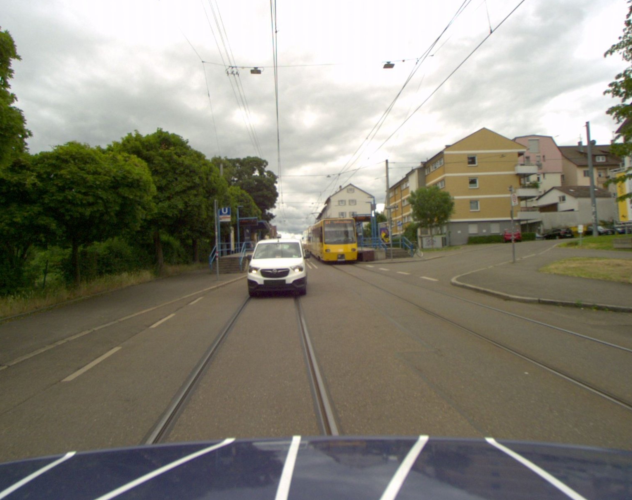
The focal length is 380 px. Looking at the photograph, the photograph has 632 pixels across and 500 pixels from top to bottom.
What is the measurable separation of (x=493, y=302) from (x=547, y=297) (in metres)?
1.52

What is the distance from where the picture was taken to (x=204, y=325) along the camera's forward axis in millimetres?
8235

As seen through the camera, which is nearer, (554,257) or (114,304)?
(114,304)

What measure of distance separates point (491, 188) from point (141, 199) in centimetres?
4461

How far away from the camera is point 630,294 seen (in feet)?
33.9

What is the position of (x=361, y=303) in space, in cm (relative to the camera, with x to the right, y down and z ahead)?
(126, 151, 1074)

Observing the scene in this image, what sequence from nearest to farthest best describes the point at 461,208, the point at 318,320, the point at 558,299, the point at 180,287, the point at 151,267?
the point at 318,320, the point at 558,299, the point at 180,287, the point at 151,267, the point at 461,208

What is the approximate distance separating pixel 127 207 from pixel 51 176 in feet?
6.72

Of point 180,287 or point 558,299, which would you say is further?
point 180,287

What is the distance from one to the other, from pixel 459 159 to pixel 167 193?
1531 inches

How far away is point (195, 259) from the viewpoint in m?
27.8

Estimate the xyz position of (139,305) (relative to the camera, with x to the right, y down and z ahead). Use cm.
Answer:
(-521, 162, 1076)

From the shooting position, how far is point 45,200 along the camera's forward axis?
8906mm

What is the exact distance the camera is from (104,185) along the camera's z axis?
980 cm

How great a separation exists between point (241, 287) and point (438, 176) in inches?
1569

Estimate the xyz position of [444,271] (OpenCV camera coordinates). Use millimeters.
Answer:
(6485, 1074, 19511)

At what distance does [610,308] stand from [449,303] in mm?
3438

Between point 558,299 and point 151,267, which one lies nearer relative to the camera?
point 558,299

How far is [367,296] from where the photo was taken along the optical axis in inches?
480

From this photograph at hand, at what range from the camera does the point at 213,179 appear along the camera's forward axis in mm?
19424

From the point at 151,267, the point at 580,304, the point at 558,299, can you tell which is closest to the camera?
the point at 580,304

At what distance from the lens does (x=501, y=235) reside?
151 feet

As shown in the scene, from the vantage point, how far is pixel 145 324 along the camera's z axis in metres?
8.33
